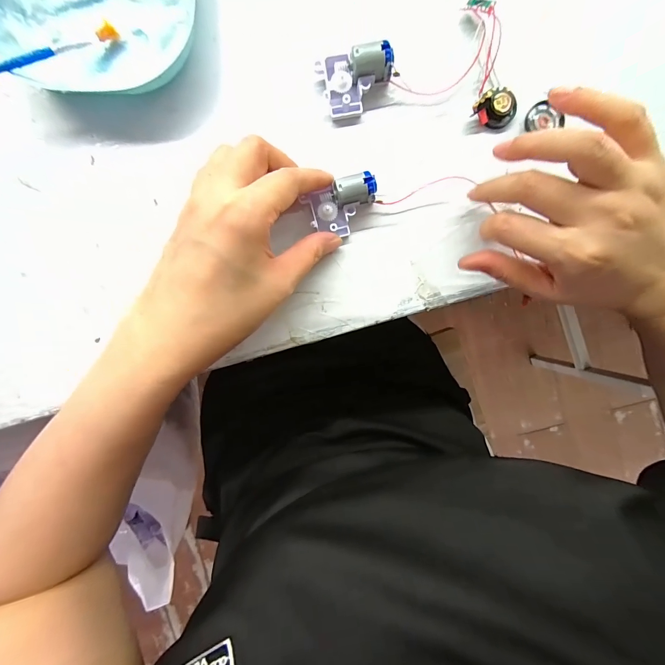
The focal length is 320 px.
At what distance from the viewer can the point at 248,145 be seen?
17.5 centimetres

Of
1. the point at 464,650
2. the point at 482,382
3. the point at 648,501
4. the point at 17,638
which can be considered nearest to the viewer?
the point at 464,650

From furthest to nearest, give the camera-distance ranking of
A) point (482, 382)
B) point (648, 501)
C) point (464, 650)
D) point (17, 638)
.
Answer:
point (482, 382) → point (648, 501) → point (17, 638) → point (464, 650)

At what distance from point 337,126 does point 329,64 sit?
0.035 m

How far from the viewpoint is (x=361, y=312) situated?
23.5 centimetres

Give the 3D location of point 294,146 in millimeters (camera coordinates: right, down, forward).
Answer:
(-26, -128, 222)

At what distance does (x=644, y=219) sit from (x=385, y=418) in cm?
26.0

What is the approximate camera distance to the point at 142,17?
0.212 m

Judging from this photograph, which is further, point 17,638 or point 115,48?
point 115,48

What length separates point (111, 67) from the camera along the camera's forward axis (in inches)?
8.43

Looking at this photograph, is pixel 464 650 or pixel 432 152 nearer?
pixel 464 650

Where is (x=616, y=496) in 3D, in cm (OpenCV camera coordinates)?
(19.1, 11.0, 21.7)

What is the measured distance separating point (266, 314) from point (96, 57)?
207 millimetres

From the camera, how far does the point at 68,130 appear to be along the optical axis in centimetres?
22.2

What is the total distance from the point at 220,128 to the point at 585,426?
4.115 ft

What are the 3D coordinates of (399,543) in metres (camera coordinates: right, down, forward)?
(0.040, 0.124, 0.190)

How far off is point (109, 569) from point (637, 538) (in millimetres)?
349

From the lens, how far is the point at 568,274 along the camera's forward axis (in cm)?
18.3

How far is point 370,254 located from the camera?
0.765ft

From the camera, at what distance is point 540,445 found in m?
1.013

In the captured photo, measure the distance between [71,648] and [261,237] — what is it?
0.246 meters

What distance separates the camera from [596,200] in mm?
163

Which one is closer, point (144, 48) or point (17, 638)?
point (17, 638)
